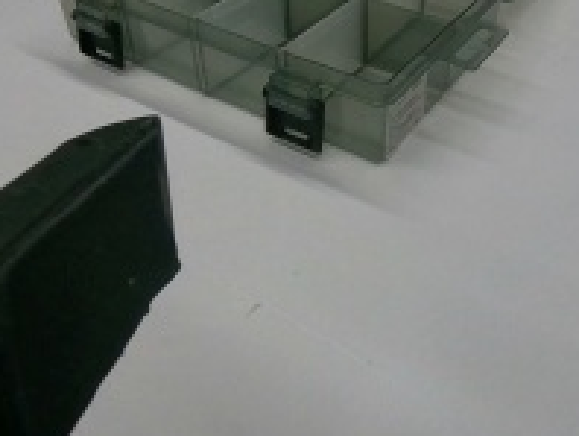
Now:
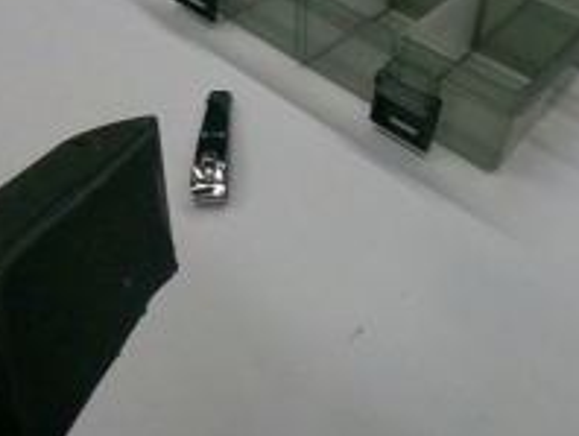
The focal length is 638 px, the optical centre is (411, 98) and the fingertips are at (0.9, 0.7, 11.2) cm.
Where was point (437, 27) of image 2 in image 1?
[318, 42]
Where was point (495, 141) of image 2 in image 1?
[378, 134]
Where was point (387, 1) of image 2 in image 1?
[284, 32]
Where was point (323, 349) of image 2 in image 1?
[222, 326]
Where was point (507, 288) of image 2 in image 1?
[394, 255]
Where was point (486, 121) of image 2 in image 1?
[368, 117]
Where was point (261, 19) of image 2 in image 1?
[169, 62]
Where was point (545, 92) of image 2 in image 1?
[418, 85]
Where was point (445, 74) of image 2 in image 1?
[323, 79]
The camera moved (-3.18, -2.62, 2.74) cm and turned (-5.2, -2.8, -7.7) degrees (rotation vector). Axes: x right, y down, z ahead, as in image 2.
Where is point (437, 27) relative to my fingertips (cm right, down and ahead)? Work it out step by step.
Same point in image 1: (318, 42)
Lens distortion: small
Corrected for the turn = (318, 42) rotated by (5.2, 2.8, 7.7) degrees = (361, -26)
Parallax in x = 361 - 437 = -76 px
Pixels from centre = 361 - 411 = -50 px
Depth = (focal length * move right - pixels from centre * move ahead) / parallax = (638 * (-3.18) - (-50) * 2.74) / (-76) = (-2028.84 - (-137)) / (-76) = -1891.84 / (-76) = 24.9 cm
Right of the camera = (x - centre x) * depth / focal length = (437 - 411) * 24.9 / 638 = 1.0 cm
Down from the camera = (y - centre y) * depth / focal length = (27 - 98) * 24.9 / 638 = -2.8 cm
Offset = (right, down, depth) - fingertips = (1.0, -2.8, 24.9) - (0.9, 0.7, 11.2) = (0.1, -3.5, 13.7) cm
If I closed now, would that point be between the fingertips? no
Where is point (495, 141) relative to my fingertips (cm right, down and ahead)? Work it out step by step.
Same point in image 1: (378, 134)
Lens distortion: small
Corrected for the turn = (378, 134) rotated by (5.2, 2.8, 7.7) degrees = (409, 74)
Parallax in x = 409 - 495 = -86 px
Pixels from centre = 409 - 411 = -2 px
Depth = (focal length * move right - pixels from centre * move ahead) / parallax = (638 * (-3.18) - (-2) * 2.74) / (-86) = (-2028.84 - (-5.48)) / (-86) = -2023.36 / (-86) = 23.5 cm
Right of the camera = (x - centre x) * depth / focal length = (495 - 411) * 23.5 / 638 = 3.1 cm
Down from the camera = (y - centre y) * depth / focal length = (141 - 98) * 23.5 / 638 = 1.6 cm
Offset = (right, down, depth) - fingertips = (3.1, 1.6, 23.5) - (0.9, 0.7, 11.2) = (2.2, 0.9, 12.3) cm
If I closed now, would that point be between the fingertips? no
